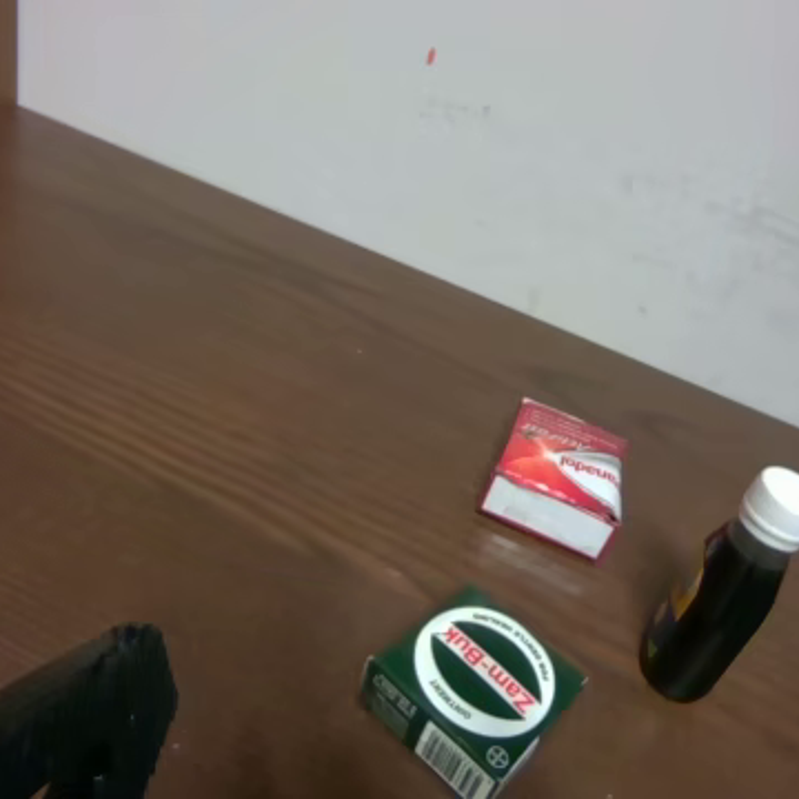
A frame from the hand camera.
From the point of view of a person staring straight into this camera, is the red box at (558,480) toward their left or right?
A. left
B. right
A

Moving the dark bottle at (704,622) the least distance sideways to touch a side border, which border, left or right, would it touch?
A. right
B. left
A

